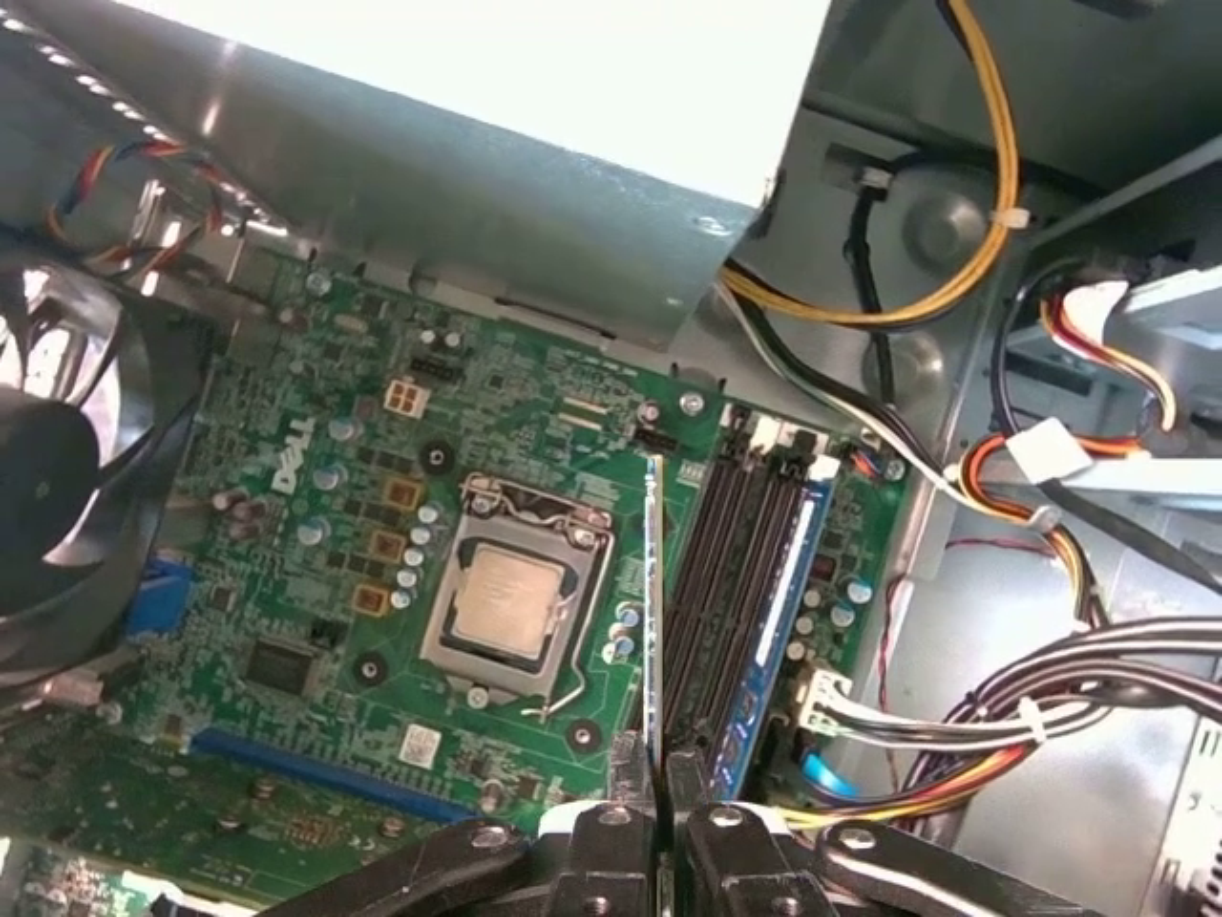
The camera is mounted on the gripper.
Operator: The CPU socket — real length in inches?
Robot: ~2.9 in
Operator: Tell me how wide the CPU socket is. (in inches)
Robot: ~2.0 in
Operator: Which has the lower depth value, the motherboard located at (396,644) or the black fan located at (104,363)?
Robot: The black fan
